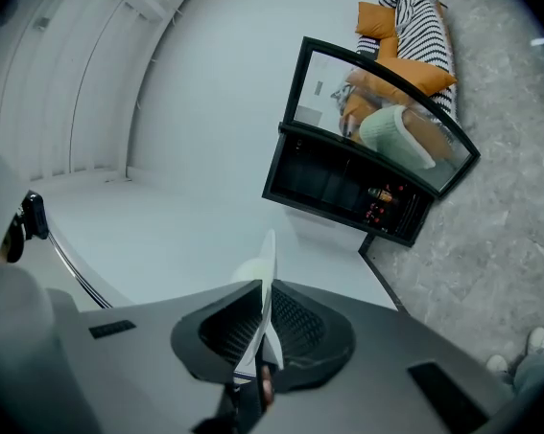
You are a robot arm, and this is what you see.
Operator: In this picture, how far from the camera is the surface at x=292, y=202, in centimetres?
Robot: Approximately 72.0cm.
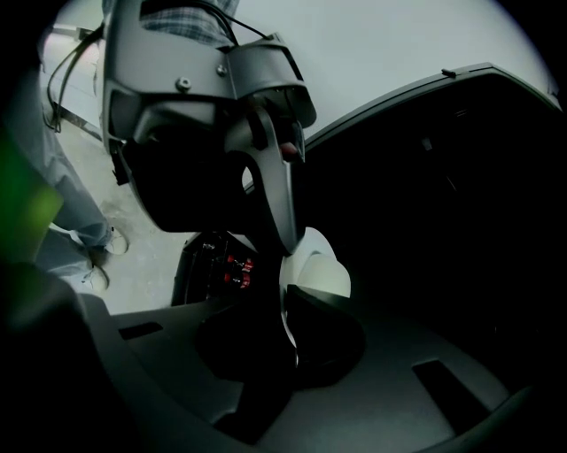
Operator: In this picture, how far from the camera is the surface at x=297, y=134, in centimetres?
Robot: Approximately 10.0cm.
